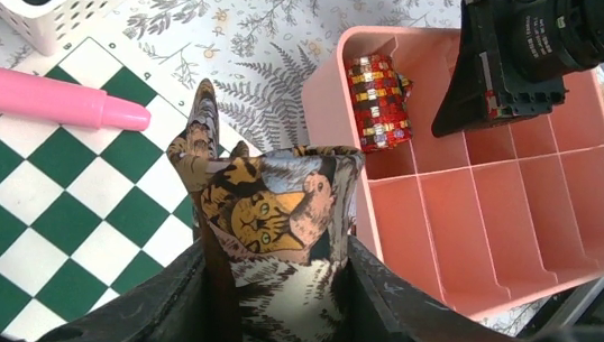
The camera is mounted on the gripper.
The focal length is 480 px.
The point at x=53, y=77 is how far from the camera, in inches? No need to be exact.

15

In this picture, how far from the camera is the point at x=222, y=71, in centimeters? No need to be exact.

44

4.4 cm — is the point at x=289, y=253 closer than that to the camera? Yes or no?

No.

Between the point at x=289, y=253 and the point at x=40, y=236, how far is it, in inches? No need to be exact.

12

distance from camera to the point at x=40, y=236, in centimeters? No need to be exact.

35

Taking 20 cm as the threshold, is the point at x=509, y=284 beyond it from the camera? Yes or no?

Yes.

